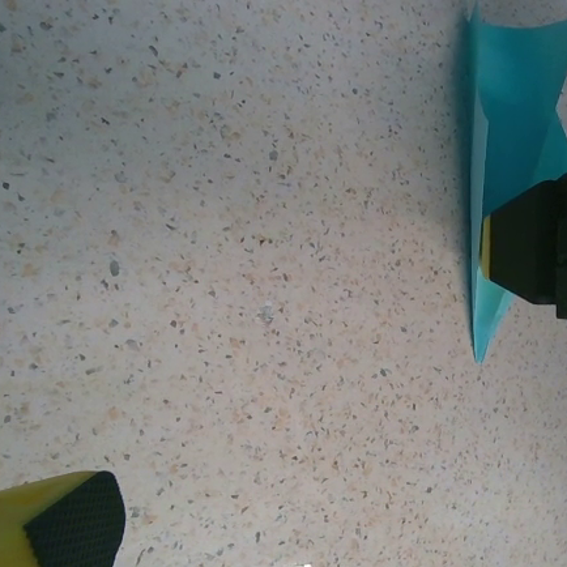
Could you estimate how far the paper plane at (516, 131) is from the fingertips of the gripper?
27.1 cm
